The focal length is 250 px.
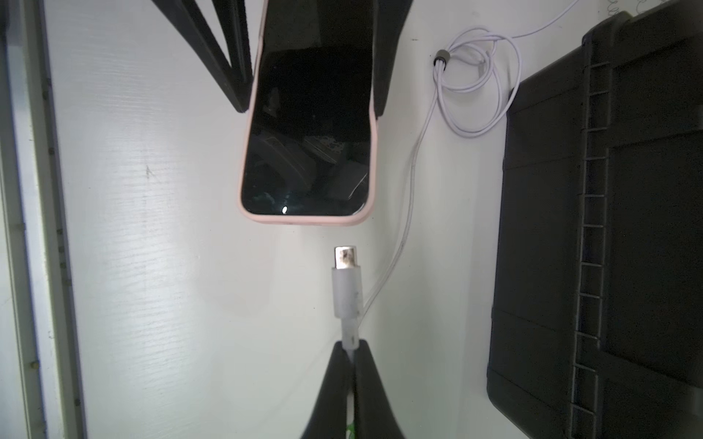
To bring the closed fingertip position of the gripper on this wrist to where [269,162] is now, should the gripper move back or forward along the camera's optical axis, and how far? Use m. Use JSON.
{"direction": "forward", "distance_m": 0.039}

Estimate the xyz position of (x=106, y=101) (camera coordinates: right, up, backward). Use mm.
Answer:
(-185, 82, -188)

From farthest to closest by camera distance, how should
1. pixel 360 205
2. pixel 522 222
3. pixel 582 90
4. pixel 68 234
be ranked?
1. pixel 522 222
2. pixel 582 90
3. pixel 68 234
4. pixel 360 205

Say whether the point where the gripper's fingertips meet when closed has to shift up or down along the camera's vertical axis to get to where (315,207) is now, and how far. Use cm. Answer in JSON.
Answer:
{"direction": "up", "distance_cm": 5.5}

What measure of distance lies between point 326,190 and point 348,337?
0.07m

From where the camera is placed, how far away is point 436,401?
11.65 inches

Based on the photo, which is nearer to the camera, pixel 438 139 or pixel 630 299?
pixel 630 299

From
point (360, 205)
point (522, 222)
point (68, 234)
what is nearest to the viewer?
point (360, 205)

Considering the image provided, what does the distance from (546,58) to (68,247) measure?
597 millimetres

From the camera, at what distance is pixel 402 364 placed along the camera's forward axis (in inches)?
11.03

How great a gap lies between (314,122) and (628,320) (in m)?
0.29

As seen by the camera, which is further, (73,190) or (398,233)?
(398,233)

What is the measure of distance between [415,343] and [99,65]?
0.38 meters

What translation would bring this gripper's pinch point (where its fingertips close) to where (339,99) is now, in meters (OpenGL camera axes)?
(-0.005, 0.110, -0.038)

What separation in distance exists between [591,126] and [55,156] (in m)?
0.45

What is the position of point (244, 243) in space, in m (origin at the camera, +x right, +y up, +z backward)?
(-0.094, -0.023, -0.222)

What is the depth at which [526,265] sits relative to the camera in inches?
11.24

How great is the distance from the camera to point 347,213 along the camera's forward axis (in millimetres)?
122

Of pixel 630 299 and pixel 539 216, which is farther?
pixel 539 216

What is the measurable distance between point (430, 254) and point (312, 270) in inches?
5.66

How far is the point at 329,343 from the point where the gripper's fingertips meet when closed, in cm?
17.0

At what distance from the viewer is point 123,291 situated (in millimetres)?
190

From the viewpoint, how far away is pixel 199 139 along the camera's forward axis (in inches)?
8.27

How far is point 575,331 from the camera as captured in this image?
8.73 inches

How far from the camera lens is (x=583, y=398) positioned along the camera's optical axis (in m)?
0.22

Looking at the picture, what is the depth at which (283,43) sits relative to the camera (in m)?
0.14

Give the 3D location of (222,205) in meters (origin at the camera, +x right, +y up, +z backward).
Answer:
(-0.110, 0.008, -0.216)
